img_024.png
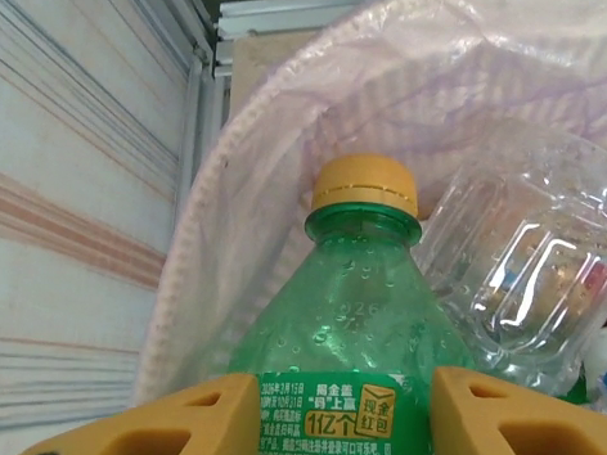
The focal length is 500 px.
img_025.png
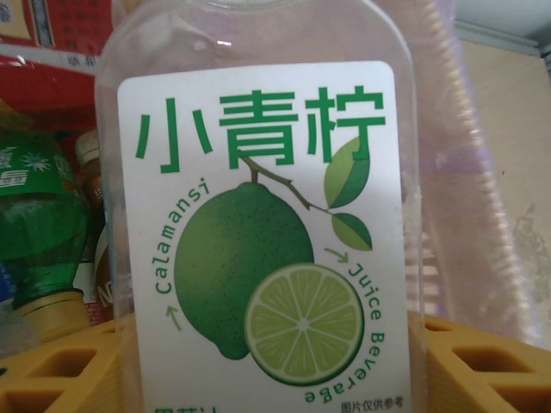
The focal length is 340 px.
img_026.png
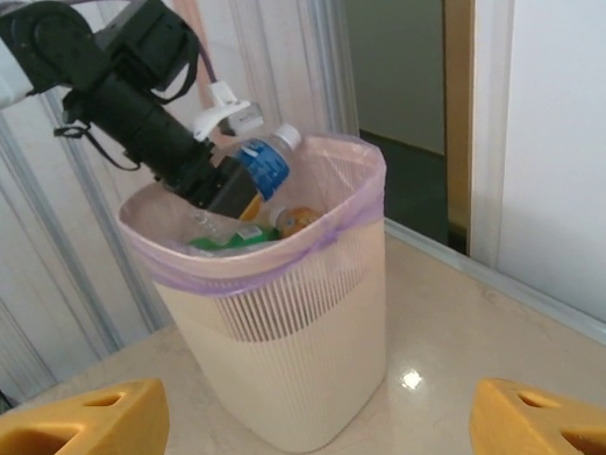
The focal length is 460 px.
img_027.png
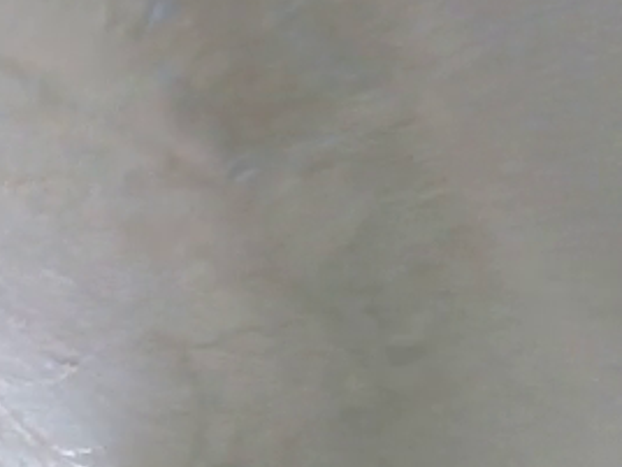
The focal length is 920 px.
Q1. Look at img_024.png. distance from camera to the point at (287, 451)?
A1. roughly 9cm

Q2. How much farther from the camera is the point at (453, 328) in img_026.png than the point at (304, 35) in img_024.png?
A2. 18cm

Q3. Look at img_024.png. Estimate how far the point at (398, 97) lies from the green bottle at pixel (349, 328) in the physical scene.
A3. roughly 7cm

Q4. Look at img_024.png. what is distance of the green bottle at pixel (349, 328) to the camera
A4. roughly 10cm

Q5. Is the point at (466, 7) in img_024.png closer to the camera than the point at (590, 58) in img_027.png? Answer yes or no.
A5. yes

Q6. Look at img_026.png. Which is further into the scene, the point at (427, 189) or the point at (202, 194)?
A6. the point at (427, 189)

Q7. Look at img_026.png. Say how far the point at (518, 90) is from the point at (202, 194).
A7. roughly 49cm

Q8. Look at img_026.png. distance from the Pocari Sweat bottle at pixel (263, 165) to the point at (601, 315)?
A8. roughly 57cm

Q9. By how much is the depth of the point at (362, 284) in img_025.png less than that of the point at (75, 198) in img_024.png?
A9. 29cm

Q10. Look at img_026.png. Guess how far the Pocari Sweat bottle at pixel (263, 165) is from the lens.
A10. roughly 52cm

